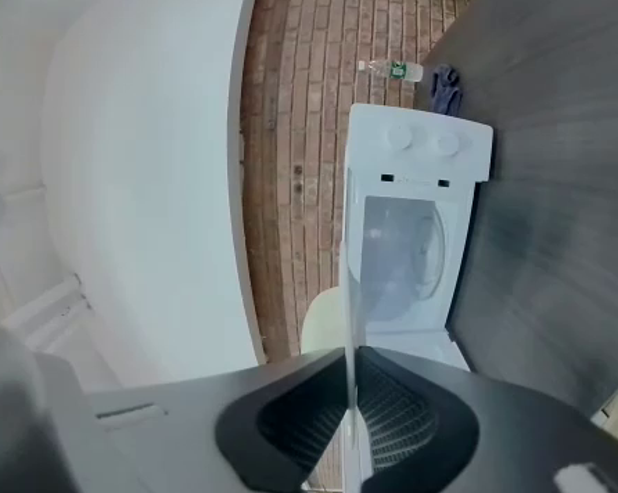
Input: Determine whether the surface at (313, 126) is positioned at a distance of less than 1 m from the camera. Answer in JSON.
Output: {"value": true}
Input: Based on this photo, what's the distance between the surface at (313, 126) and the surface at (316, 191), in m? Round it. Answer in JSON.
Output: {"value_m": 0.25}
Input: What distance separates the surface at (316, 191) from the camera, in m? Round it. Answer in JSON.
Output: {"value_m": 0.83}
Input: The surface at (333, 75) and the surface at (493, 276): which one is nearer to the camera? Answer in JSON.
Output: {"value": "surface at (493, 276)"}
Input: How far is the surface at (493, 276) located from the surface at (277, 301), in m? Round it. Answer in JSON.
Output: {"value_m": 0.93}
